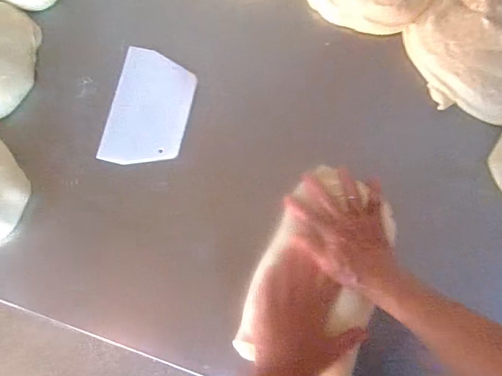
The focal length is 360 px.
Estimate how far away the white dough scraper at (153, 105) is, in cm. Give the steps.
Edges: (156, 51), (123, 165)
Physical size: about 18.7 cm
Apparent size = sqrt((156 - 123)^2 + (165 - 51)^2) = 119 px
Distance = focal length * physical size / apparent size = 360 * 18.7 / 119 = 56.6 cm
